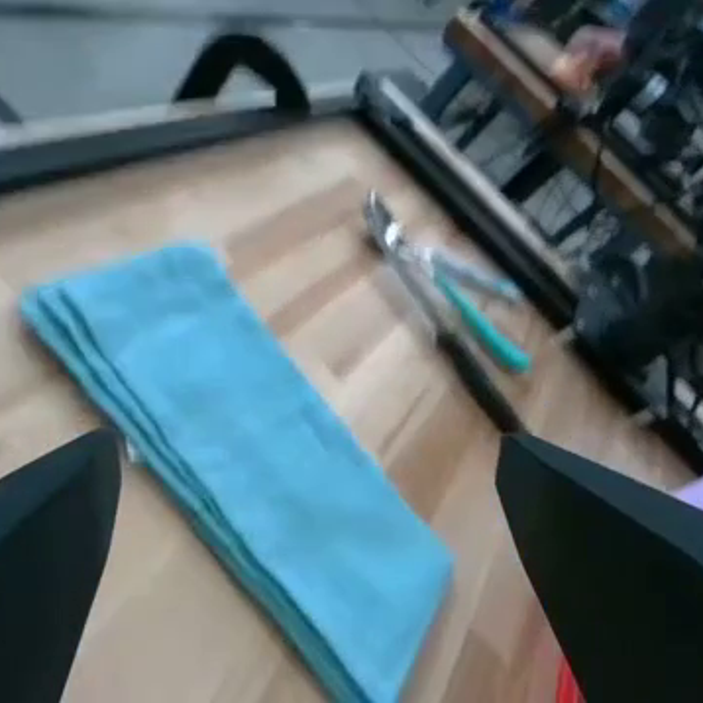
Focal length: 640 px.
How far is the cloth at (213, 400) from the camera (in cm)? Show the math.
True size ~ 23.7 cm
Edge pixels: (102, 265), (418, 651)
Size in pixels = sqrt((418 - 102)**2 + (651 - 265)**2) = 499 px
Distance from the camera = focal length * true size / size in pixels = 640 * 23.7 / 499 = 30.4 cm
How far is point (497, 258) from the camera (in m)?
0.65
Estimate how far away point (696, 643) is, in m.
0.07
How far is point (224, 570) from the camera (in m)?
0.27
